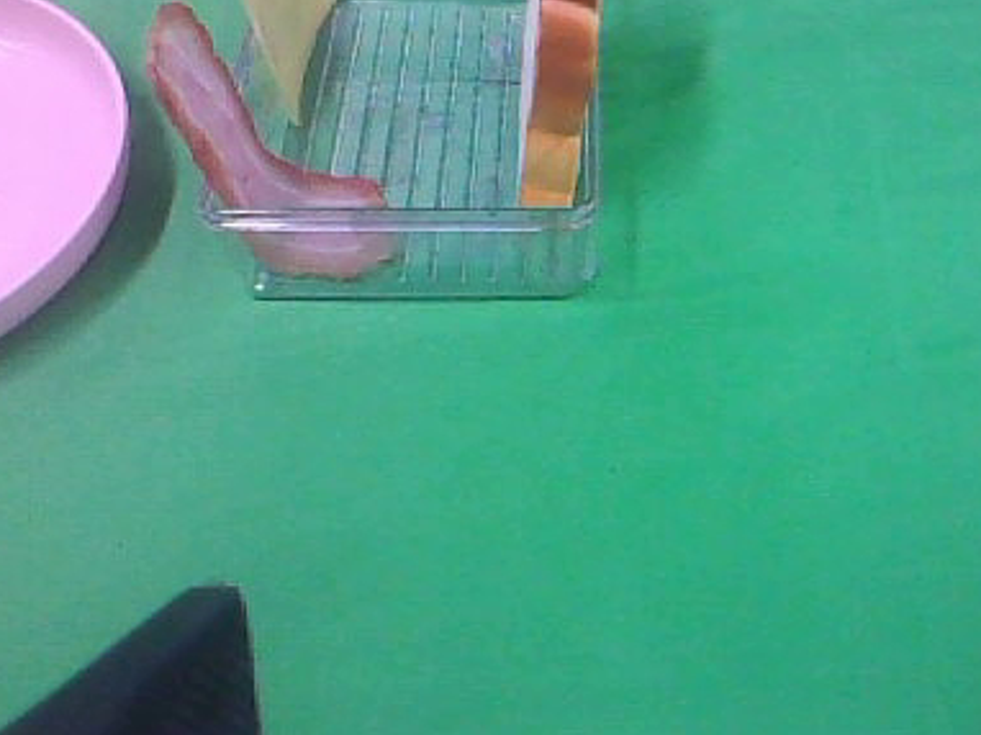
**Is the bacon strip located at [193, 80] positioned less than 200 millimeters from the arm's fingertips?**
No.

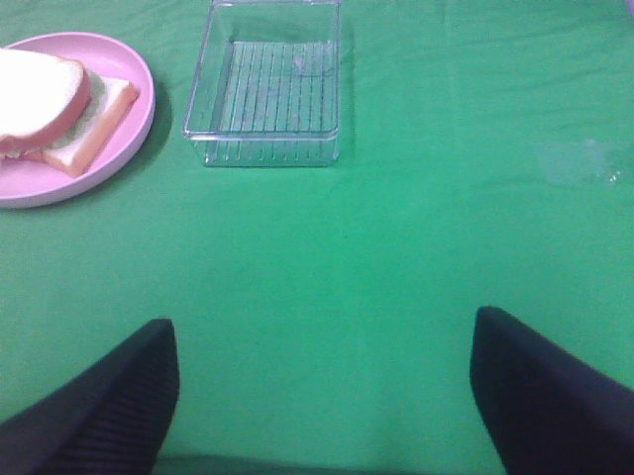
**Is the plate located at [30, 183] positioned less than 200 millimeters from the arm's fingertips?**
No.

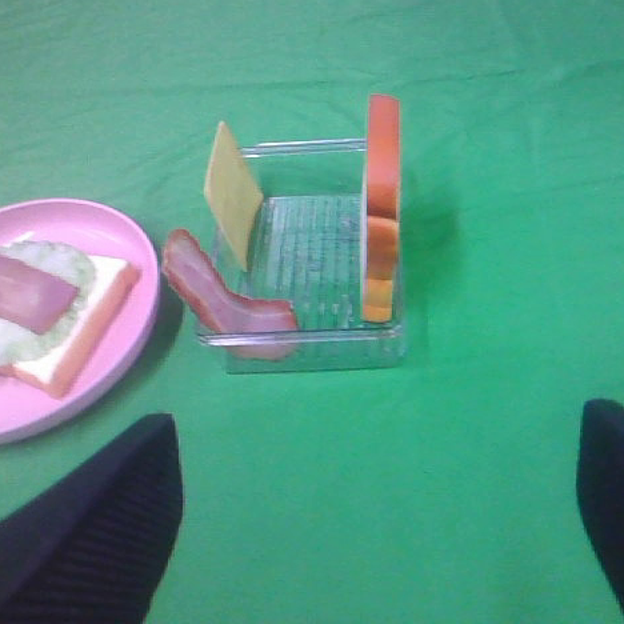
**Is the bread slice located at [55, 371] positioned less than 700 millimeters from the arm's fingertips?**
Yes.

